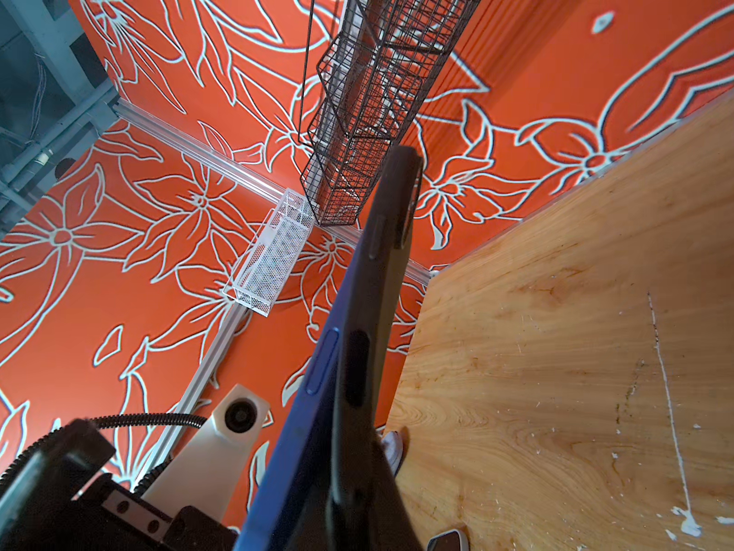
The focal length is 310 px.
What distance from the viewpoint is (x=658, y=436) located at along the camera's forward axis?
0.252 metres

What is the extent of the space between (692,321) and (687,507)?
0.128 metres

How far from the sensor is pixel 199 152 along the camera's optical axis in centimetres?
80.0

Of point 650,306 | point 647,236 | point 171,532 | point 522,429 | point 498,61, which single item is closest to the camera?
point 171,532

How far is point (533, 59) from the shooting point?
1.252 ft

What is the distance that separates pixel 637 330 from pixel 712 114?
0.728ft

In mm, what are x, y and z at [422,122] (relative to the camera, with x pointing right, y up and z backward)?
(91, 239, -512)

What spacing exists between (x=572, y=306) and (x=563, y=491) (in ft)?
0.609

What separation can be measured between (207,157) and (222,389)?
0.560 meters

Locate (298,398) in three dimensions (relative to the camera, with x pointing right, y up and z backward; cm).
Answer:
(-1.7, -2.8, -7.5)

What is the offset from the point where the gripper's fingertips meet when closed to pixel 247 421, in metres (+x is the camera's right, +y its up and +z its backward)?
(-0.083, -0.052, -0.129)

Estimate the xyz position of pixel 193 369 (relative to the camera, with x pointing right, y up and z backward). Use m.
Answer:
(-0.391, -0.196, -0.681)

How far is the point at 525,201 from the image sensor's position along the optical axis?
56.5cm

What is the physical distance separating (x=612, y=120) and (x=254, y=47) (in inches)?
21.13

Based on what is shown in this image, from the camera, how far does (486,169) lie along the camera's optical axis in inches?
21.29

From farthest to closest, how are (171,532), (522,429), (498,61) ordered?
(498,61), (522,429), (171,532)

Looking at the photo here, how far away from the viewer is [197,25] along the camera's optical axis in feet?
1.643

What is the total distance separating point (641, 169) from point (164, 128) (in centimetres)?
97.9

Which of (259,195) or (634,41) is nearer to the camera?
(634,41)

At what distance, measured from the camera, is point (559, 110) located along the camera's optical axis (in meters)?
0.419

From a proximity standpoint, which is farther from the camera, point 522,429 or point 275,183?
point 275,183

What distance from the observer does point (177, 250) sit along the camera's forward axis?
2.415 feet

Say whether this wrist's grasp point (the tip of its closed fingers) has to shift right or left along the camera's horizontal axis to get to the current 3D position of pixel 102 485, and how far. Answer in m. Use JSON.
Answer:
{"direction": "left", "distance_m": 0.147}

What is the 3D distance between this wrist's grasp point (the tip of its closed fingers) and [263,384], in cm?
69.8

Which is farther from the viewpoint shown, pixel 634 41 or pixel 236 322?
pixel 236 322

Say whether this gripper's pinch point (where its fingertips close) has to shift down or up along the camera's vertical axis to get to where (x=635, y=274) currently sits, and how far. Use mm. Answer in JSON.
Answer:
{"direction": "up", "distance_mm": 49}

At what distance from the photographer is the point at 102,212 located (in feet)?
2.318
